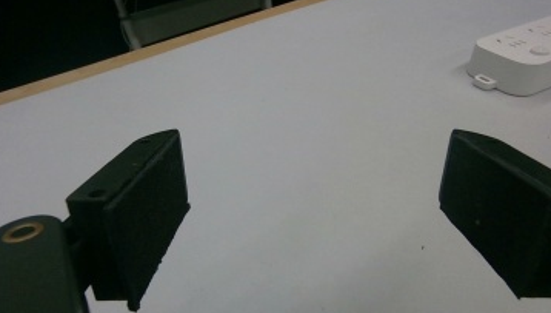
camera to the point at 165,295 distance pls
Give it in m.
about 0.191 m
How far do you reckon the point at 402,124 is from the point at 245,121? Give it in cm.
about 14.3 cm
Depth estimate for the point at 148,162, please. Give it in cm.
about 8.3 cm
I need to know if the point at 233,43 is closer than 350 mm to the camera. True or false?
false
